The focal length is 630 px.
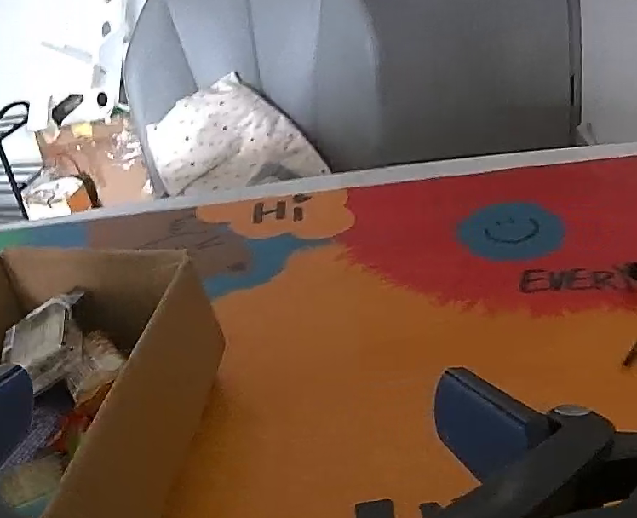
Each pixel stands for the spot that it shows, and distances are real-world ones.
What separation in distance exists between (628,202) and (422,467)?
336 mm

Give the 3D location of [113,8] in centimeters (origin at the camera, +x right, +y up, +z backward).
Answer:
(-63.3, 79.0, -182.5)

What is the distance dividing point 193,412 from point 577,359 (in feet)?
0.81

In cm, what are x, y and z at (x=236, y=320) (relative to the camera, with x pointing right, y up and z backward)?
(-6.3, -4.8, -48.6)

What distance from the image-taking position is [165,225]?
2.054ft

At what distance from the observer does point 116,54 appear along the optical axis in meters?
1.90

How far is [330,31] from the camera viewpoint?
106.9 centimetres

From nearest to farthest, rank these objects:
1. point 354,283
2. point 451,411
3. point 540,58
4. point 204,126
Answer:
point 451,411 < point 354,283 < point 204,126 < point 540,58

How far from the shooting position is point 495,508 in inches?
2.72

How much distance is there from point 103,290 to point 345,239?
227mm

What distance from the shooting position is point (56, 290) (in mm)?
418

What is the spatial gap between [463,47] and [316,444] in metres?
1.84

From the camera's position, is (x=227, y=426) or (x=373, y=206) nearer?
(x=227, y=426)

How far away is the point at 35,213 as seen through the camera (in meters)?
1.85

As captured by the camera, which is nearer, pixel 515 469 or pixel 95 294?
pixel 515 469

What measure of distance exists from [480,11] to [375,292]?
1.68 m

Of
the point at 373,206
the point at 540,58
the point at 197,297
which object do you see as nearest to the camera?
the point at 197,297

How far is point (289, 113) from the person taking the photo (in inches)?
45.83

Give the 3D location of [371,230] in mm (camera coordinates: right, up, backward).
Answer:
(47, 25, -562)

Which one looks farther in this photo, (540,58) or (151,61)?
(540,58)

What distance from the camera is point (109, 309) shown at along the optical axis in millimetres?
417

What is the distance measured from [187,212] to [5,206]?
1.99m

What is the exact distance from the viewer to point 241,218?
24.27 inches
